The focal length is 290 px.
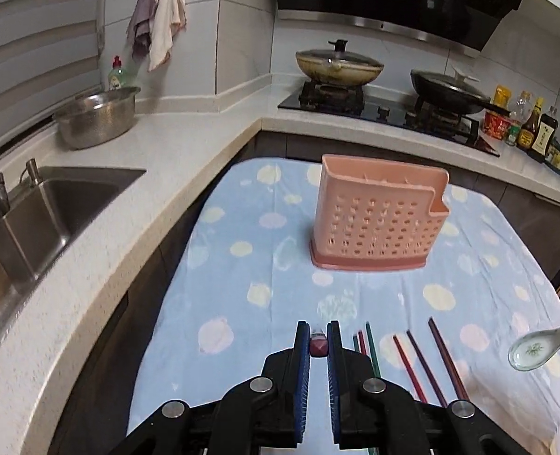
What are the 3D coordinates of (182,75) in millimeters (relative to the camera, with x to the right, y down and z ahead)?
(-303, -457, 745)

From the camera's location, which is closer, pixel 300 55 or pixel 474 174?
pixel 474 174

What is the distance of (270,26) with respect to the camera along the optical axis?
3.398 feet

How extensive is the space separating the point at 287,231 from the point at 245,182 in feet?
0.56

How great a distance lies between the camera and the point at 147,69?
746mm

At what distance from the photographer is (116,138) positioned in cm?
66.7

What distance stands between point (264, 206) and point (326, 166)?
7.81 inches

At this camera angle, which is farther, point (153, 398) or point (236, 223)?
point (236, 223)

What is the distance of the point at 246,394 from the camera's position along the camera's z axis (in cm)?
6.6

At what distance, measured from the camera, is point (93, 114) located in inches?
22.60

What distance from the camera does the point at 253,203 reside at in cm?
51.3

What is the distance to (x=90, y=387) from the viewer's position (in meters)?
0.24

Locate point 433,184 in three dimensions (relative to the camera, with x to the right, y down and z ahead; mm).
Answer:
(219, -67, 372)

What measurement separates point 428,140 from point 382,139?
0.15 meters

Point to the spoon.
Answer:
(533,351)

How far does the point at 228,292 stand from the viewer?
1.163 ft

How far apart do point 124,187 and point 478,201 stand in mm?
769

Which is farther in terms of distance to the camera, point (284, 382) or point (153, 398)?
point (153, 398)
